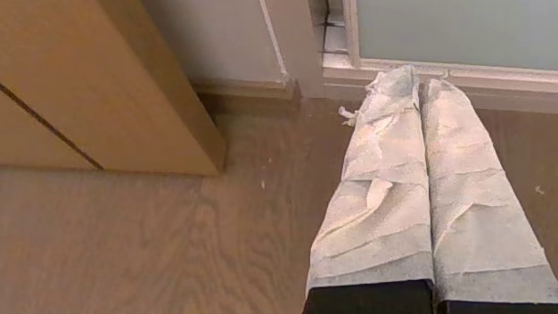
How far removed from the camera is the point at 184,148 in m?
0.668

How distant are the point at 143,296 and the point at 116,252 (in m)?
0.068

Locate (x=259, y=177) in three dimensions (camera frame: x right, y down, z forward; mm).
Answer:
(-23, 25, 778)

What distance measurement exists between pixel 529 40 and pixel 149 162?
47.5 cm

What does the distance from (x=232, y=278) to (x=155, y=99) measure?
0.283 metres

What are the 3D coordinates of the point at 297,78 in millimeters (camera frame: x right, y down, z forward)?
(25, -103, 756)

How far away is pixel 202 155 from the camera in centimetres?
69.2

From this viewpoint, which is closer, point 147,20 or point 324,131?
point 147,20

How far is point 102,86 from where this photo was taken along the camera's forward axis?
0.531 m

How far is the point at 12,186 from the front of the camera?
2.693ft

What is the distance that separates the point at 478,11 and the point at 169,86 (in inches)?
12.93

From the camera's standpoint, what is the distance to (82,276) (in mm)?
767

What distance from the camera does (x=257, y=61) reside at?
0.700 m

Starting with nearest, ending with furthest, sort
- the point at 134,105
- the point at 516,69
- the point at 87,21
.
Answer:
the point at 87,21, the point at 134,105, the point at 516,69

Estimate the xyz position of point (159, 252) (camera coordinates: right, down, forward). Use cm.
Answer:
(-14.7, 11.7, 76.3)

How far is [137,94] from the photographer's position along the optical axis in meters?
0.540

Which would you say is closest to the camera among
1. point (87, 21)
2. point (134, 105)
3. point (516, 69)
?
point (87, 21)

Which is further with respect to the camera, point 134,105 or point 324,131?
point 324,131

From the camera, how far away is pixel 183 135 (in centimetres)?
63.1

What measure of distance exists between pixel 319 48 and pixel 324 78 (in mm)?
66

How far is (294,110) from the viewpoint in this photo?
790 mm

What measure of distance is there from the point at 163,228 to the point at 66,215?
0.130 metres

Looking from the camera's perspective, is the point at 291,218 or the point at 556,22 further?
the point at 291,218
